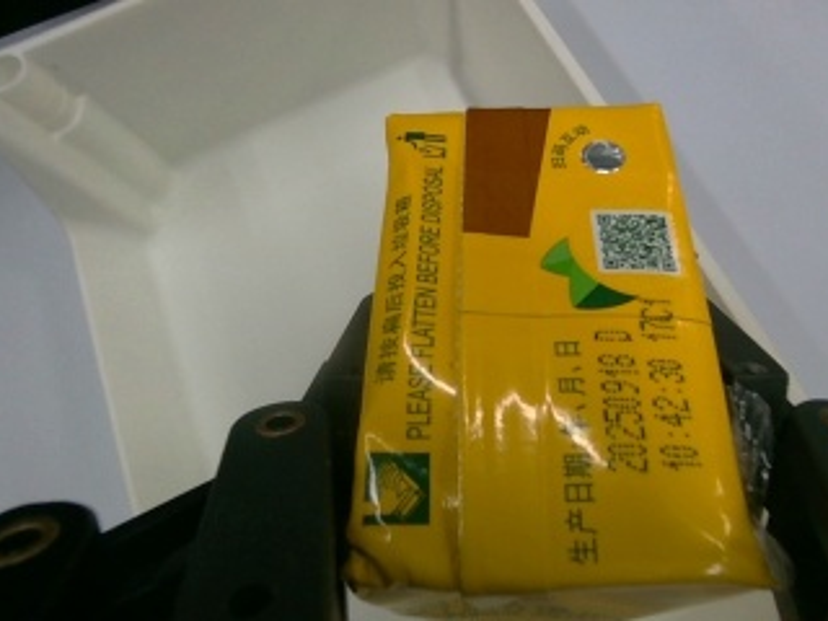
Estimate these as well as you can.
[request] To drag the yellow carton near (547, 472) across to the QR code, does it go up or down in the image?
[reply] Up
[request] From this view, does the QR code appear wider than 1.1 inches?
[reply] No
